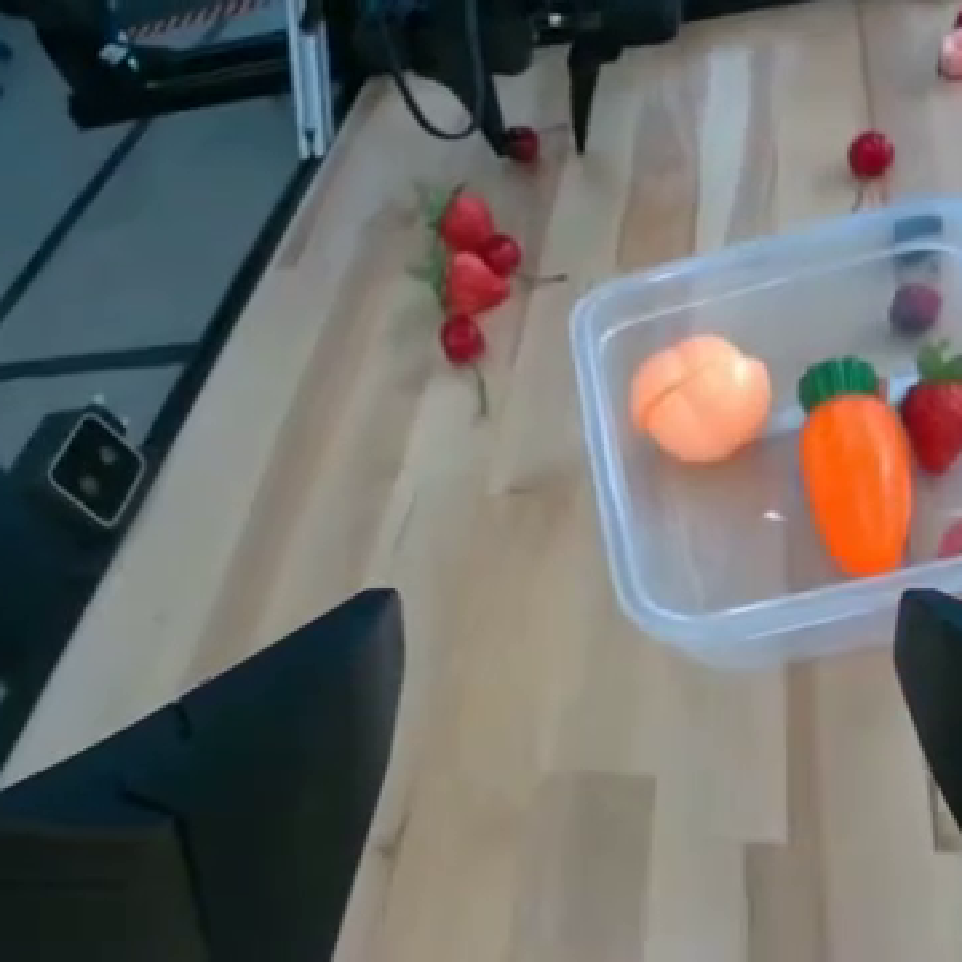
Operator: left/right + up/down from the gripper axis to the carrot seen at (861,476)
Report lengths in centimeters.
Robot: Move the gripper 8 cm right and 5 cm down.
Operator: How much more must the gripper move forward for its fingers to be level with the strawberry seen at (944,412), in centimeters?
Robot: Approximately 22 cm.
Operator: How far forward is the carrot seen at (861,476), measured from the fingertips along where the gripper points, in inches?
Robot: That'd be 8 in.
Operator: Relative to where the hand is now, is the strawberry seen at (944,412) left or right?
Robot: Right for the strawberry seen at (944,412).
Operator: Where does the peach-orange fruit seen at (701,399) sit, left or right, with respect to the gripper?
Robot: I'd say right.
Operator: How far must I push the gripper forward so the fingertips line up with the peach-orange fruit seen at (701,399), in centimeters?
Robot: 23 cm or so.
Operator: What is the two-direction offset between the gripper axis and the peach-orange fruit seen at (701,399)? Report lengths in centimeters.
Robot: Shift 3 cm right and 3 cm down.
